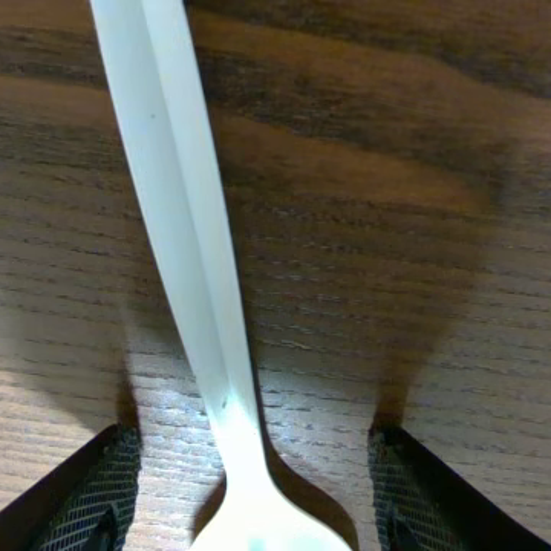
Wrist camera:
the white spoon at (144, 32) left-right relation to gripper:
Left
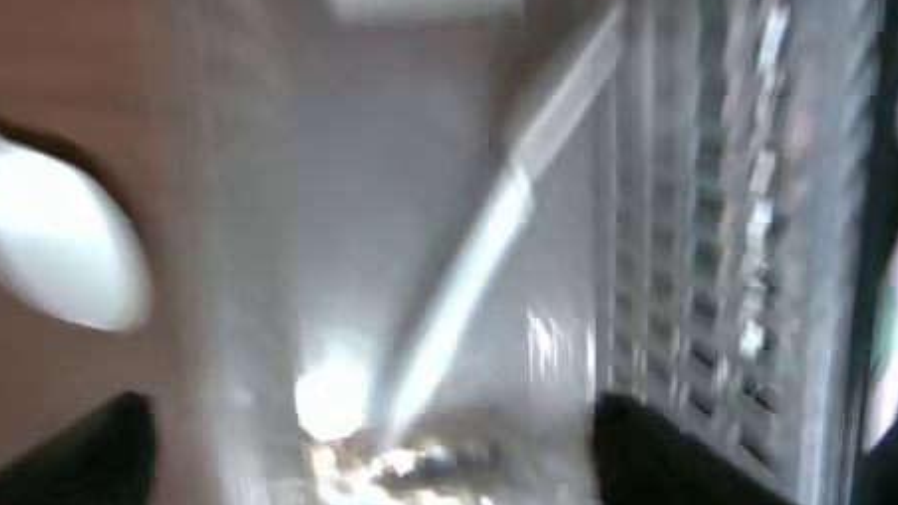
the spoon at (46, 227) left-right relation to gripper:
Left
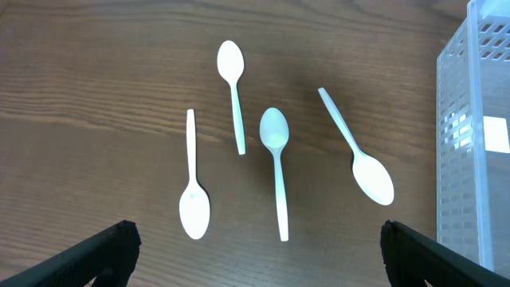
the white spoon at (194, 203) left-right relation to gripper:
Left
